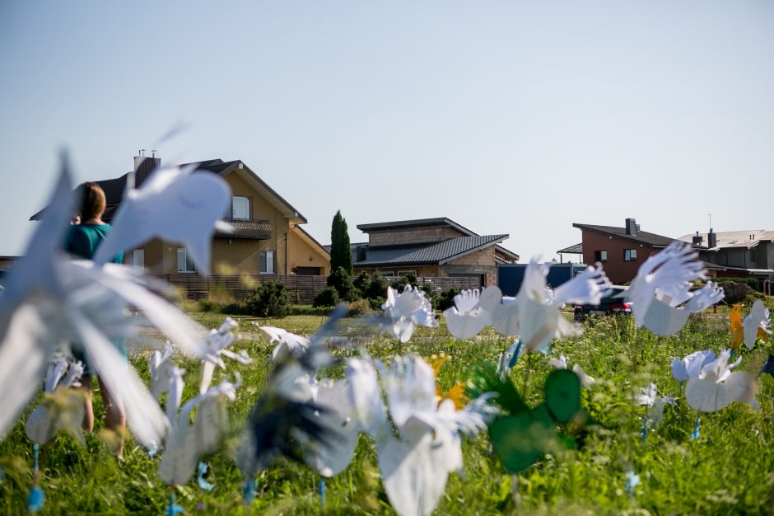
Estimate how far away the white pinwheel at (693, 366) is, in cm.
292.2
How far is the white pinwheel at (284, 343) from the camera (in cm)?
254.7
